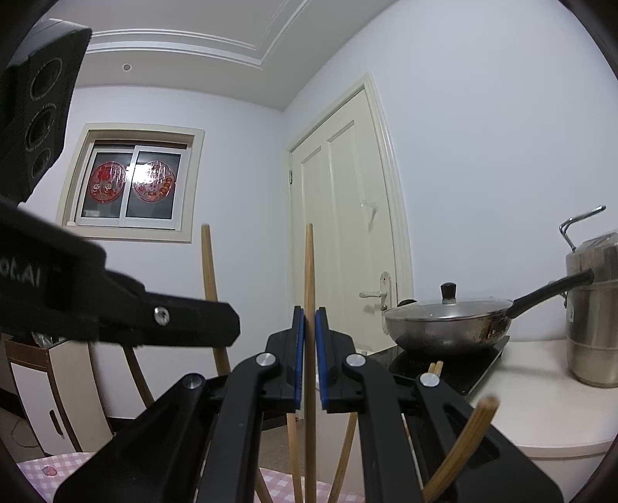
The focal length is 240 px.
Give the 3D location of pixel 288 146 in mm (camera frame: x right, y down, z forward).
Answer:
(-149, -817, 1730)

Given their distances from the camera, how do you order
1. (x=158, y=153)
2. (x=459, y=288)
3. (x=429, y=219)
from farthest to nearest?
(x=158, y=153)
(x=429, y=219)
(x=459, y=288)

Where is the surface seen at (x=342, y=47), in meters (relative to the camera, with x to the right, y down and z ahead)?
(0.239, -1.434, 1.205)

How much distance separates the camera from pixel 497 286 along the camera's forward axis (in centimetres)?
54.1

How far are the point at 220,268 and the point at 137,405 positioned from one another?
110.4 cm

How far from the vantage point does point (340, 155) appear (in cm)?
122.2

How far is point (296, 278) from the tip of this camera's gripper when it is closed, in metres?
1.452

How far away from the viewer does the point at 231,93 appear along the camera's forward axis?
5.273 ft

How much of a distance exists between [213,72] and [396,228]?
5.686 ft

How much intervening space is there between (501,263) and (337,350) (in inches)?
28.30

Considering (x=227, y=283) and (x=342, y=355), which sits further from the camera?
(x=227, y=283)

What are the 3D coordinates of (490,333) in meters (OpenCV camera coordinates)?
(0.321, 0.142, 0.312)

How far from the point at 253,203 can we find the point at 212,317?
5.307 ft

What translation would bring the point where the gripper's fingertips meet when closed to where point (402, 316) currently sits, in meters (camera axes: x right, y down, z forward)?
(0.202, 0.100, 0.342)

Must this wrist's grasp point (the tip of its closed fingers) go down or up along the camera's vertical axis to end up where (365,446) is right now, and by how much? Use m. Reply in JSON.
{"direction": "down", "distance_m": 0.016}

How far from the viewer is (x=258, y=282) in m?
1.554

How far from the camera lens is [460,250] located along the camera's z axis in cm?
66.6

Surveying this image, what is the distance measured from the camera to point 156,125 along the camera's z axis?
4.262 ft

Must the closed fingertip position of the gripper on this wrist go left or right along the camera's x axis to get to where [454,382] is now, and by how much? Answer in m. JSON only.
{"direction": "right", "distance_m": 0.234}

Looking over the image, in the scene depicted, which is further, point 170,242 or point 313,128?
point 313,128

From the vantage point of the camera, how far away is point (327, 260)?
1292 millimetres

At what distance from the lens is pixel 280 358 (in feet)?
0.270

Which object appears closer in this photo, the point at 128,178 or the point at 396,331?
the point at 396,331

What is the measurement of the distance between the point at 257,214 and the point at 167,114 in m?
1.091

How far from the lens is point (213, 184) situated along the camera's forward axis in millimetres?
1498

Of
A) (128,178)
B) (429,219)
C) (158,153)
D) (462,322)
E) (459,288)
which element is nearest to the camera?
(462,322)

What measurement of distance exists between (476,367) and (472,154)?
65.6 centimetres
